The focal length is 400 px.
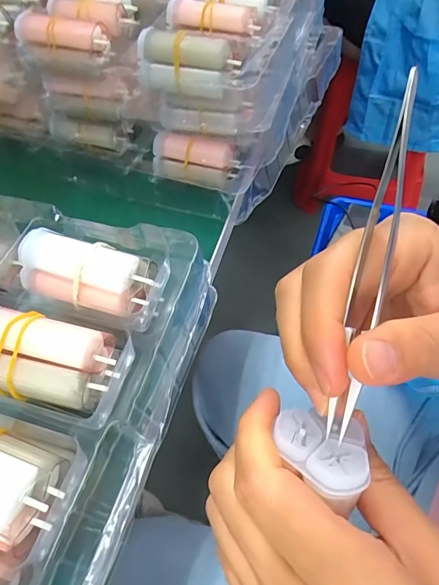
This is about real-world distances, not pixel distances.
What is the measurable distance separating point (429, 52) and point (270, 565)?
1.109m

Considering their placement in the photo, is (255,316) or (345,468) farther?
(255,316)

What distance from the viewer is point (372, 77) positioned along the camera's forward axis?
1000mm

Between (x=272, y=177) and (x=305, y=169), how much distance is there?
45.89 inches

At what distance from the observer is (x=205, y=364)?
1.601ft

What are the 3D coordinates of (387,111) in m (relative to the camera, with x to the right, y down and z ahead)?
(0.424, -0.459, 1.013)

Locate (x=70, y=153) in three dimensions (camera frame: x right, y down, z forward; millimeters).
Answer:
(-122, -114, 328)

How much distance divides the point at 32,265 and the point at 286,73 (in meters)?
0.280

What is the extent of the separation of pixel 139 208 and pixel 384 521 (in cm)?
26.3

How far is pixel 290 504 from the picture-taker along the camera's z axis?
0.127 m

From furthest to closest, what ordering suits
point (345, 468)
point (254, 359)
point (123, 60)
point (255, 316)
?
point (255, 316), point (254, 359), point (123, 60), point (345, 468)

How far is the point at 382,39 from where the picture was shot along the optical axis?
0.961 meters

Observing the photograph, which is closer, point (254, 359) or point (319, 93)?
point (319, 93)

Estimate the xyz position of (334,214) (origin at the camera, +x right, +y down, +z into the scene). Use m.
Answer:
(0.199, -0.136, 0.694)

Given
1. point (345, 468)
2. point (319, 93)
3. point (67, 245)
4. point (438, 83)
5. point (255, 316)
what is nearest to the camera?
point (345, 468)

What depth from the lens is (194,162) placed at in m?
0.313

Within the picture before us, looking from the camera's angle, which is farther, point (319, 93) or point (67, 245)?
point (319, 93)

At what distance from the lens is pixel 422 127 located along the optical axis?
1.010m

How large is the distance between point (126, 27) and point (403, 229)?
286mm

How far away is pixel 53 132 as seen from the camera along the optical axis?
1.147ft

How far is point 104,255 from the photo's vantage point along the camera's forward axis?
8.17 inches

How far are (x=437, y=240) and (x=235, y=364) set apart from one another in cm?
34.7

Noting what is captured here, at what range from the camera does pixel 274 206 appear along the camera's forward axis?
52.16 inches
